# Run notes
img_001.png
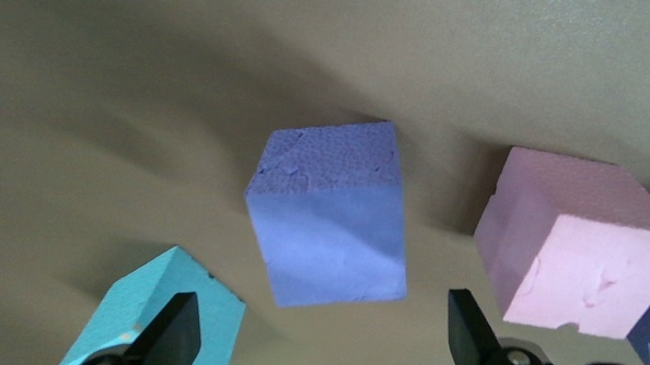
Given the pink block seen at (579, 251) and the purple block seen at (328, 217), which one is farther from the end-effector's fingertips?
pink block
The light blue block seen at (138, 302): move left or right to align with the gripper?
right
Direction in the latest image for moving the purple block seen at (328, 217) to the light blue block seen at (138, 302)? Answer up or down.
down
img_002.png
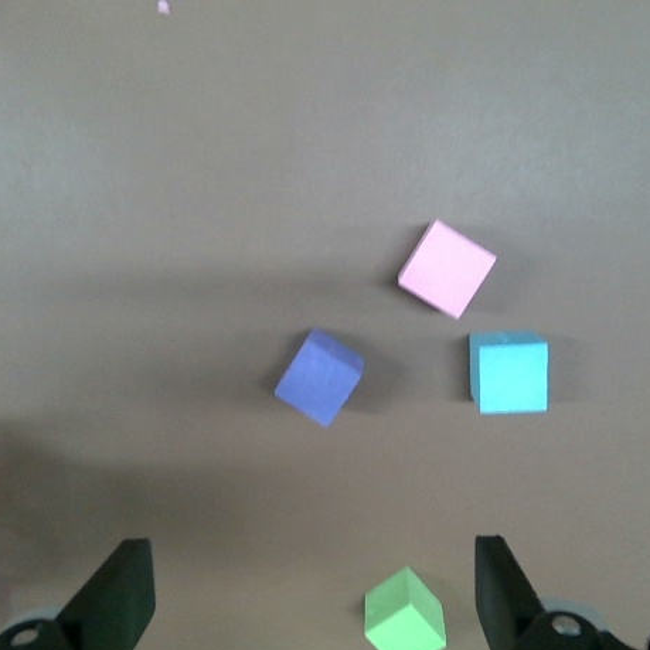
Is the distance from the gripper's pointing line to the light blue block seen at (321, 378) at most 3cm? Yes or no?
yes
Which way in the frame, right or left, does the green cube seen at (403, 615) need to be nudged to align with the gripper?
left
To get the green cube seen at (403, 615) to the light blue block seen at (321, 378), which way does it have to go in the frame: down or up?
up
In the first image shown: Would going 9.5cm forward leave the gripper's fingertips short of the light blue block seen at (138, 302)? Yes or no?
no
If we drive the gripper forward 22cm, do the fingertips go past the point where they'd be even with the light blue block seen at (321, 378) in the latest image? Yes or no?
no
